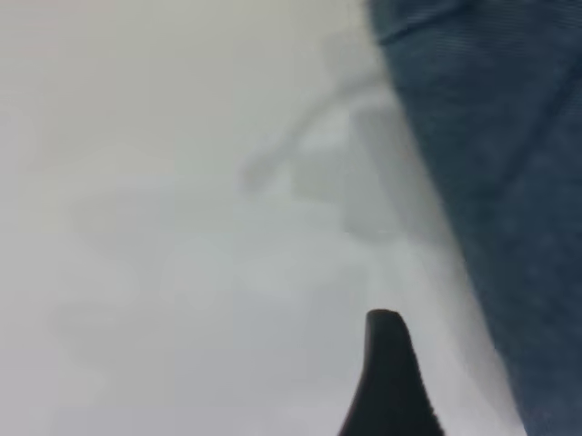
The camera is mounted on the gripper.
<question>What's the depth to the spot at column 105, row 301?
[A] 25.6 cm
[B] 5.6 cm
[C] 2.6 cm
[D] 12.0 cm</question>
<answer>[A] 25.6 cm</answer>
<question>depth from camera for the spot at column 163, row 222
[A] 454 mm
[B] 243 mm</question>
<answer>[B] 243 mm</answer>
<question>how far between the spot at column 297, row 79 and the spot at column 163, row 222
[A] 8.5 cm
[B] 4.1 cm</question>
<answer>[A] 8.5 cm</answer>
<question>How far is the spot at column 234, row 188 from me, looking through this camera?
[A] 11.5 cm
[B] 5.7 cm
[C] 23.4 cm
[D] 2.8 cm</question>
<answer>[C] 23.4 cm</answer>
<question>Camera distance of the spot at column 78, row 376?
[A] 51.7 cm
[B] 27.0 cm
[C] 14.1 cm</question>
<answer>[B] 27.0 cm</answer>
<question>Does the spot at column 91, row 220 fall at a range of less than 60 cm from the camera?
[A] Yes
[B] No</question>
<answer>[A] Yes</answer>
